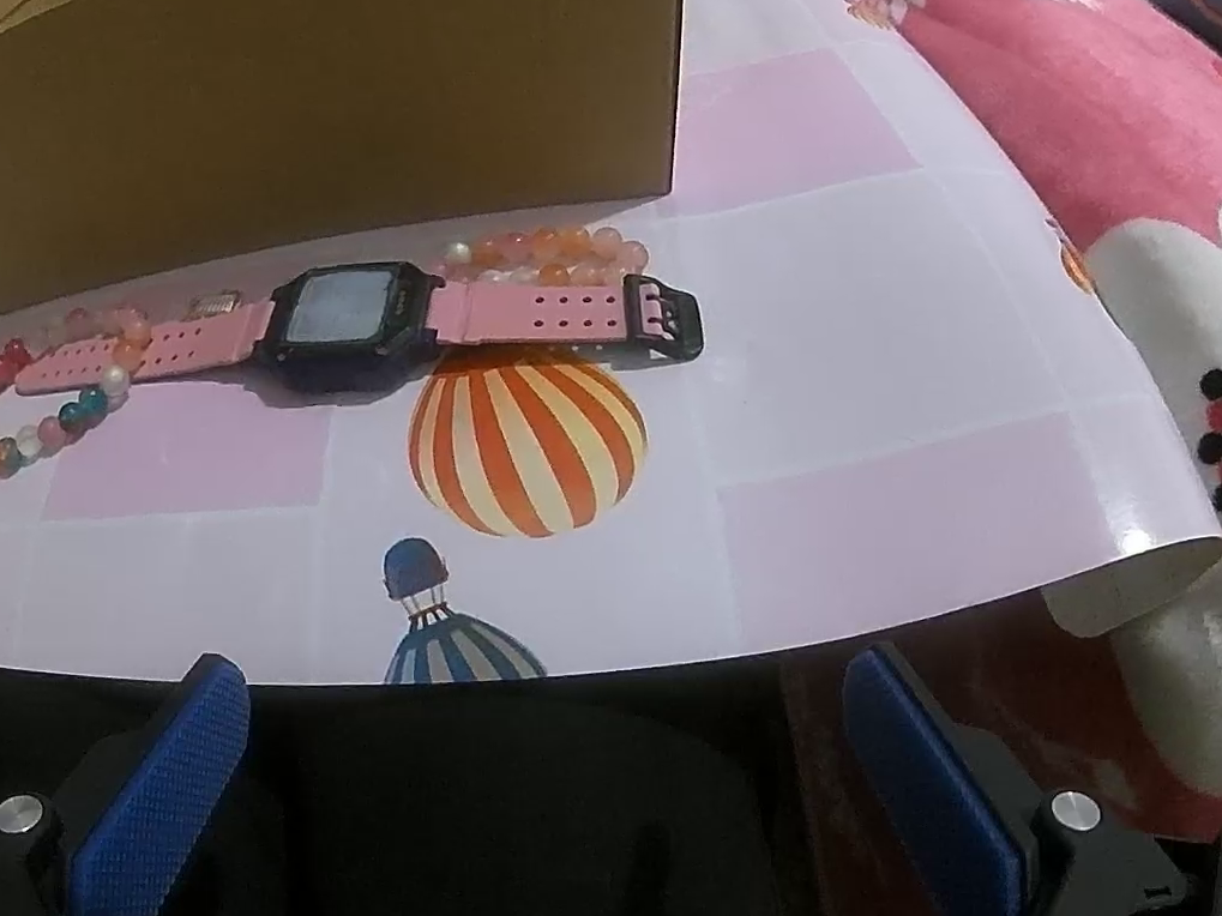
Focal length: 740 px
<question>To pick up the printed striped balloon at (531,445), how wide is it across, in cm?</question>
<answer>~6.1 cm</answer>
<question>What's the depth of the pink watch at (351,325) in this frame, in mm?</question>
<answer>~195 mm</answer>
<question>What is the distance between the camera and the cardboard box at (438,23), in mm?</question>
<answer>~177 mm</answer>
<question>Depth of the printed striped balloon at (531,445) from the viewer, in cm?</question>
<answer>~18.7 cm</answer>
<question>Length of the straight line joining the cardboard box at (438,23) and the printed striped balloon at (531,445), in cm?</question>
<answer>~11.9 cm</answer>
